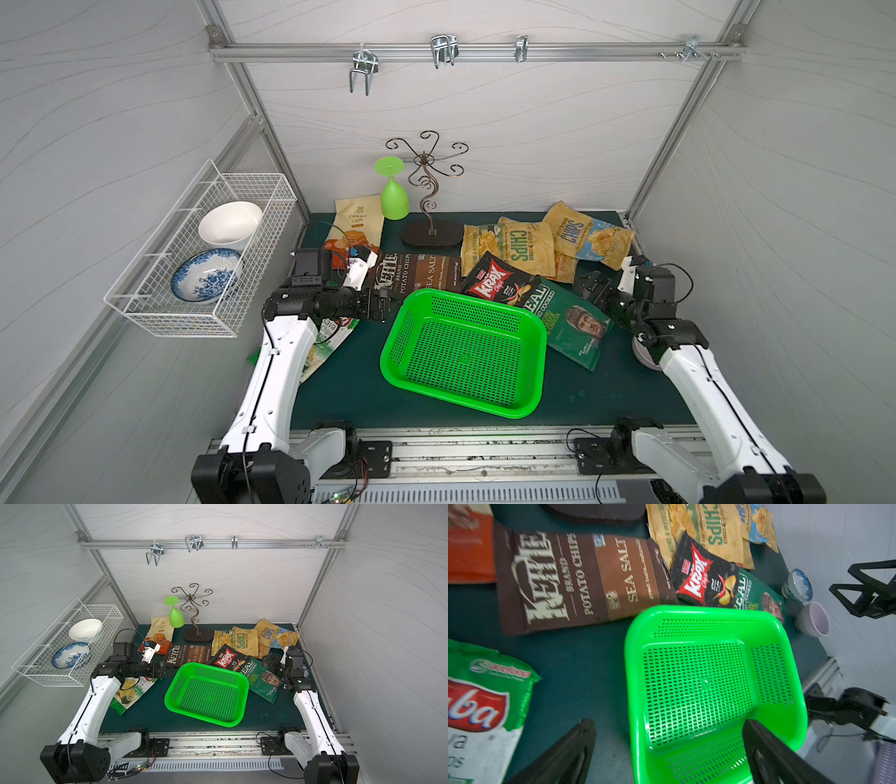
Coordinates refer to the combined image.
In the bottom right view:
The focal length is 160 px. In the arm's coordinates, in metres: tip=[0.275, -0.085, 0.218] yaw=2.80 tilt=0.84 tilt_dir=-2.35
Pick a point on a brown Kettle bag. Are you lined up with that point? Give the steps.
Brown Kettle bag: at (583, 576)
Going straight down, the gripper lands at: (630, 707)
Error right in the picture ≈ -0.081 m
Error up in the picture ≈ 0.197 m
Picture right, in the arm's axes = (cos(yaw), sin(yaw)) = (cos(2.80), sin(2.80)) = (-0.942, 0.335)
Picture up, in the arm's axes = (-sin(yaw), cos(yaw)) = (-0.335, -0.942)
Move = error right · picture right + error up · picture up = -0.081 · (-0.942, 0.335) + 0.197 · (-0.335, -0.942) = (0.010, -0.213) m
Goal = tip + move = (0.275, -0.085) + (0.010, -0.213) = (0.285, -0.298) m
Length of the move = √(0.010² + (-0.213)²) = 0.213 m
Lined up (within 0.02 m)? 0.213 ≥ 0.02, so no
